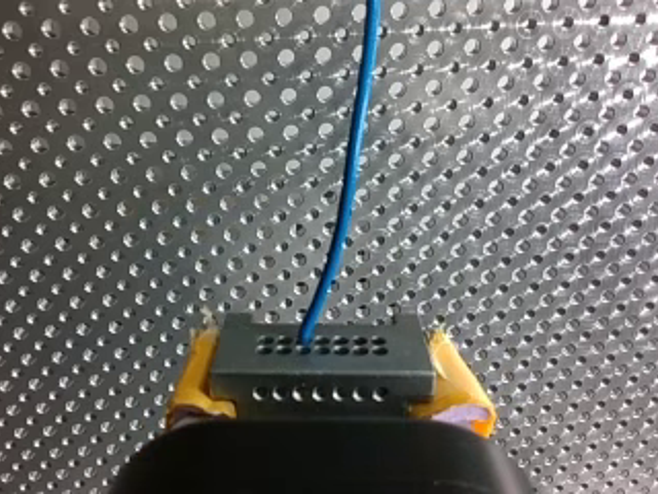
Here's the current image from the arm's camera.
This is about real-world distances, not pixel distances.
Kindly provide the distance between pixel [502, 422] and pixel [562, 116]. Answer in a sentence.
The 3D distance between pixel [502, 422] and pixel [562, 116] comes to 22.3 cm.
Distance, pixel [299, 75] to pixel [196, 229]? Answer in a sentence.
Taking depth into account, pixel [299, 75] and pixel [196, 229] are 10.9 cm apart.
Estimate the distance from the camera to pixel [656, 353]. Answer in a sentence.
Relative to the camera, pixel [656, 353] sits at a depth of 43.5 cm.
In this picture, how far from the camera is pixel [138, 194]? Answer in a sentence.
Pixel [138, 194] appears at a camera distance of 36.3 cm.
Report the depth value at pixel [196, 229]. Answer in a sentence.
In camera coordinates, pixel [196, 229] has a depth of 37.1 cm.
Which is nearer to the camera, would you say: pixel [502, 422] or pixel [299, 75]? Answer in a sentence.
In this photo, of pixel [502, 422] and pixel [299, 75], the one closer to the camera is pixel [299, 75].
Distance from camera to pixel [7, 272]: does it exceed 75 cm?
No
Does pixel [562, 116] fall at a range of less than 70 cm from the camera?
Yes
